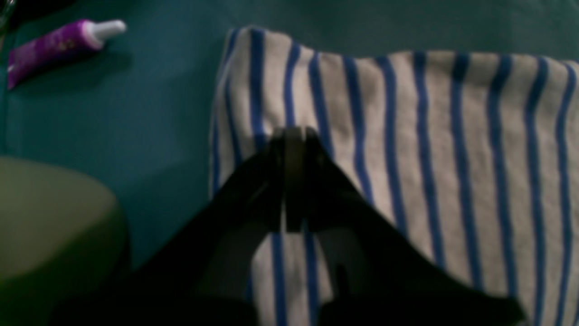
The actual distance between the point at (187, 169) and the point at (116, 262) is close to 6.6 cm.
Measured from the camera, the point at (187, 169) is 13.9 cm away.
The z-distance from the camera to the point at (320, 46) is 13.6 cm.
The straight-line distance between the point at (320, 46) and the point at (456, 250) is 13.1 cm.
